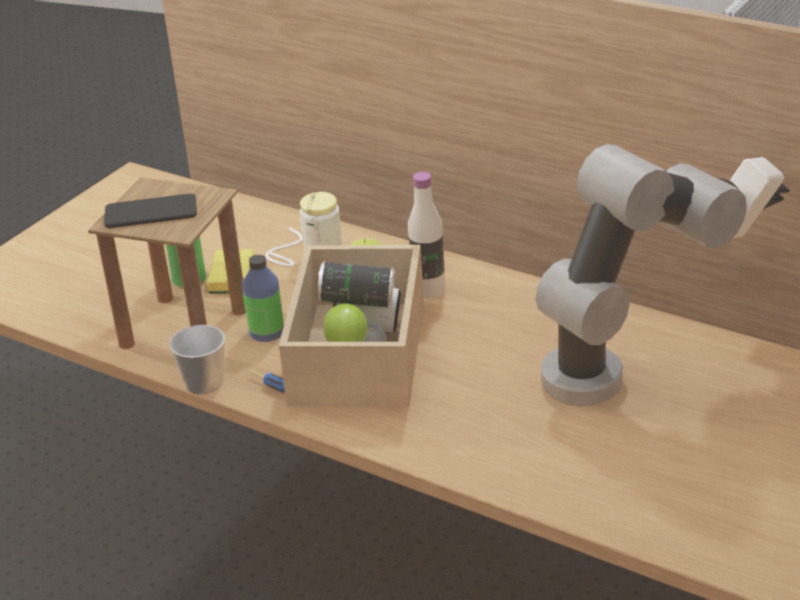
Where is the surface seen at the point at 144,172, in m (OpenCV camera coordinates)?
(-0.532, -0.266, 3.138)

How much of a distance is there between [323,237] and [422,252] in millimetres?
220

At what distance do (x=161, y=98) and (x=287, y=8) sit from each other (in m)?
2.04

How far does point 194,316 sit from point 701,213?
2.770 ft

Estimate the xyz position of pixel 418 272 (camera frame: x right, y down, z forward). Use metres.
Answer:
(0.032, -0.047, 2.570)

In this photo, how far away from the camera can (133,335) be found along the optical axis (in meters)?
2.61

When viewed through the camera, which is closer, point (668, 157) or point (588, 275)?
point (588, 275)

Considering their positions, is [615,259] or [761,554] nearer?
[761,554]

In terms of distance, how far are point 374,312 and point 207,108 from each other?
0.92 meters

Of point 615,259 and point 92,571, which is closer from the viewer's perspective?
point 615,259

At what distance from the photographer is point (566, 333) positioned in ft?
7.74

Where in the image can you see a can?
(356, 284)

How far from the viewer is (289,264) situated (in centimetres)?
279.3

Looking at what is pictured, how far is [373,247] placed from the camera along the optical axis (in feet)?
8.54

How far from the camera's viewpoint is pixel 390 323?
2.53m

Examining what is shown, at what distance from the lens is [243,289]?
100.71 inches

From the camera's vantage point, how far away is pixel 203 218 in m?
2.48

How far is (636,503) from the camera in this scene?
2.19m
